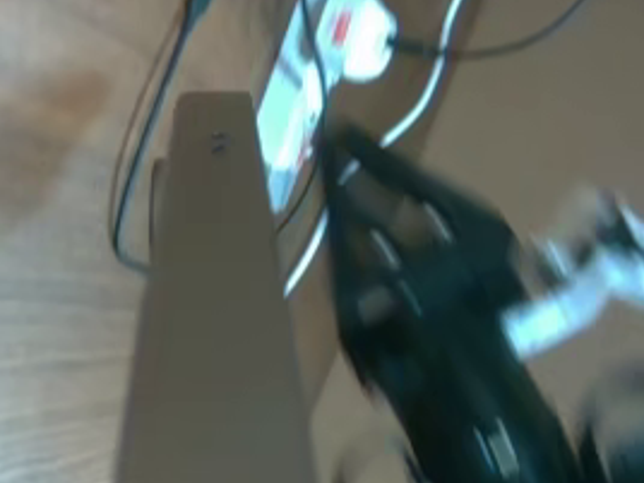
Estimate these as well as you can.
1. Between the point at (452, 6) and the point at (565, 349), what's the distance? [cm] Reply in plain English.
About 36.7 centimeters, straight-line.
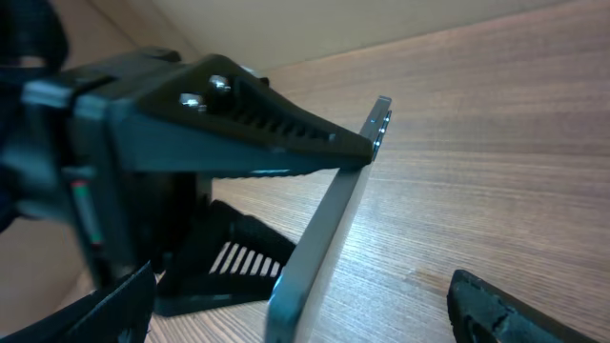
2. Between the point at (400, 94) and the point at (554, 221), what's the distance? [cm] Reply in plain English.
About 26.1 centimeters, straight-line.
